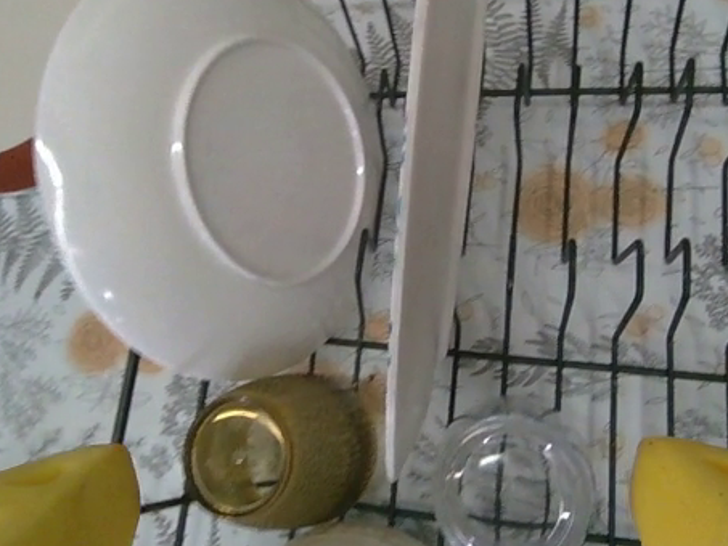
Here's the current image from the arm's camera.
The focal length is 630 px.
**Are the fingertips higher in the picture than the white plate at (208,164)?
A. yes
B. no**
B

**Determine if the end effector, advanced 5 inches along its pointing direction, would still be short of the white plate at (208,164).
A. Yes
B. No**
A

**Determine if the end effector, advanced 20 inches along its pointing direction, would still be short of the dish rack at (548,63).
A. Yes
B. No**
B

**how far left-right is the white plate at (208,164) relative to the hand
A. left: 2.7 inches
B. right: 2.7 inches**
A

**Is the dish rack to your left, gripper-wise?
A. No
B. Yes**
A

